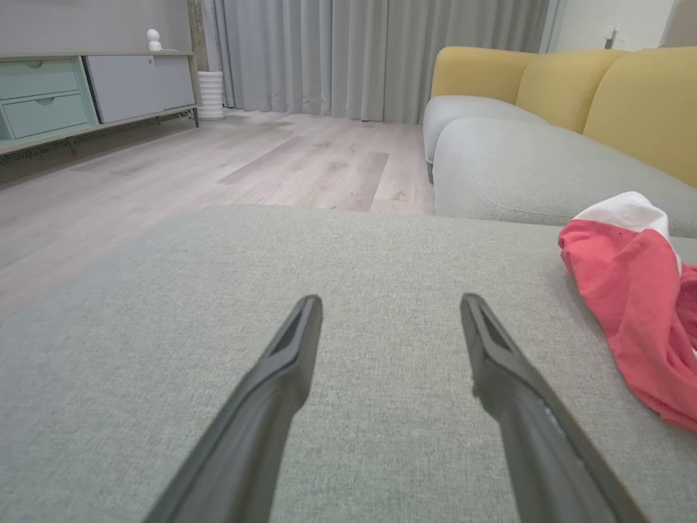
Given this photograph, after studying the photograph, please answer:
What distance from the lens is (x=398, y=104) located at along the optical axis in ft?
11.536

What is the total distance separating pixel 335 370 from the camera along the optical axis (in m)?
0.215

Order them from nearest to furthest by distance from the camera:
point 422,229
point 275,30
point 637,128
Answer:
1. point 422,229
2. point 637,128
3. point 275,30

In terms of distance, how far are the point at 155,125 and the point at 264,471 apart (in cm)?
331.0

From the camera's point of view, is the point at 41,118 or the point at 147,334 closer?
the point at 147,334

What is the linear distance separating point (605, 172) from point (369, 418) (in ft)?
2.666

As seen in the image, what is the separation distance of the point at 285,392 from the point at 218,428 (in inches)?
0.61

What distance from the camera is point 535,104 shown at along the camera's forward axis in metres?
2.040

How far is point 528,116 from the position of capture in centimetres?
161.7

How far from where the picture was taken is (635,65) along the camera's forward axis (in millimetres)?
1135

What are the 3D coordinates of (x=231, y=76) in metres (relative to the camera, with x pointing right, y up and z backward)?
(-1.127, 1.805, -3.652)

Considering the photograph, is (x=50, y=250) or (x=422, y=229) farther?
(x=50, y=250)

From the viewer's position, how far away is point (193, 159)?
204.8 cm

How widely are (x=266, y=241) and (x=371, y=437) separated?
0.799 feet

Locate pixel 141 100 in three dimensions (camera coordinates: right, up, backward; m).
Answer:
(-1.210, 0.947, -2.234)

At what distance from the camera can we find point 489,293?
0.278 meters

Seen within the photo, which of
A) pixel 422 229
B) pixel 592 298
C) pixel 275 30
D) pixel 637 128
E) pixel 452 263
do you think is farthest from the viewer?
pixel 275 30

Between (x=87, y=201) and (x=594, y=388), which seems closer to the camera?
(x=594, y=388)

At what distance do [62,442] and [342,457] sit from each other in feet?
0.469

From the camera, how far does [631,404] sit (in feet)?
0.602

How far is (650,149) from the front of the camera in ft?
3.219

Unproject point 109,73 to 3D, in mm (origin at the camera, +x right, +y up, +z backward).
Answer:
(-1235, 976, -1976)

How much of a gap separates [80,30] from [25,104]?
2.781 feet
